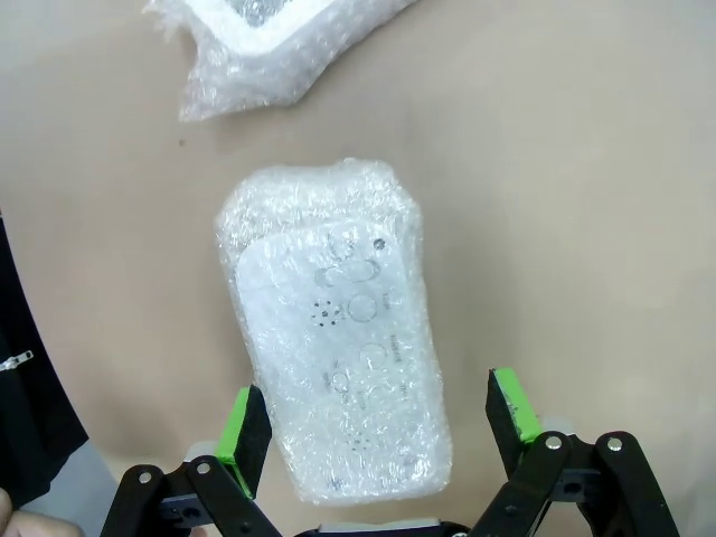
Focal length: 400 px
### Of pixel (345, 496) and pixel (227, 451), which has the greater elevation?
Pixel (227, 451)

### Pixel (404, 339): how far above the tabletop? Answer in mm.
51 mm

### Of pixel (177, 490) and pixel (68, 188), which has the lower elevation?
Pixel (68, 188)

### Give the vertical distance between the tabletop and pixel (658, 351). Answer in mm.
0 mm

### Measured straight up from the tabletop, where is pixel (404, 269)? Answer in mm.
50 mm

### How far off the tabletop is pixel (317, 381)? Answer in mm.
52 mm

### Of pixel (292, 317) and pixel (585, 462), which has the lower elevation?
Pixel (292, 317)

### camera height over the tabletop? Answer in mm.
204 mm

